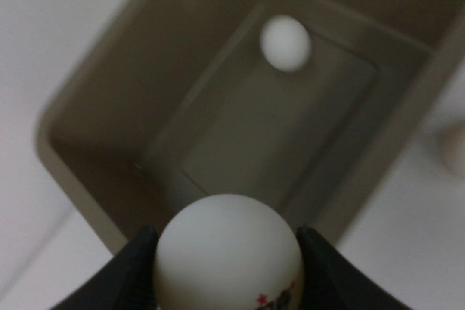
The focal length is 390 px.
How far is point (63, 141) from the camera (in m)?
0.32
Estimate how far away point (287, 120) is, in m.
0.36
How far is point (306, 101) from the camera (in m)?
0.36
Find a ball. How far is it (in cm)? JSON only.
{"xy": [228, 257], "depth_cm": 9.5}
